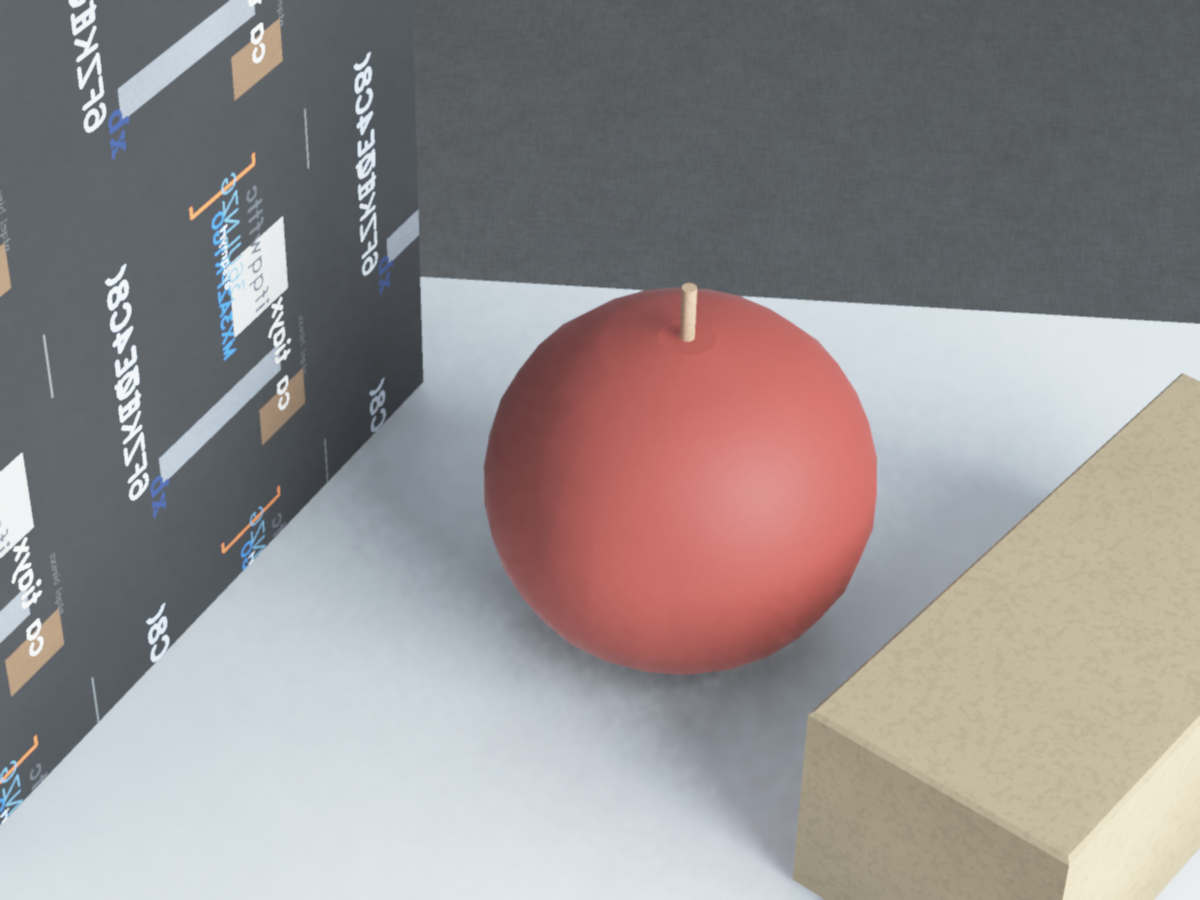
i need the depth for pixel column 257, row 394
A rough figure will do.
By my estimate, pixel column 257, row 394 is 484 millimeters from the camera.
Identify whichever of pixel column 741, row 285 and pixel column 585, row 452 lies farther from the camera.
Comparing how far pixel column 741, row 285 and pixel column 585, row 452 are from the camera, the farther is pixel column 741, row 285.
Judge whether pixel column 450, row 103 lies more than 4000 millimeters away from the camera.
No
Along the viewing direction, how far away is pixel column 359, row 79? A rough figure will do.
The depth of pixel column 359, row 79 is 481 millimeters.
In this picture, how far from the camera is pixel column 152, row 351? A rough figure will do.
The distance between the lens and pixel column 152, row 351 is 447 millimeters.
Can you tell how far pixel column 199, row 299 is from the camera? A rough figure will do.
Along the camera's viewing axis, pixel column 199, row 299 is 456 millimeters out.
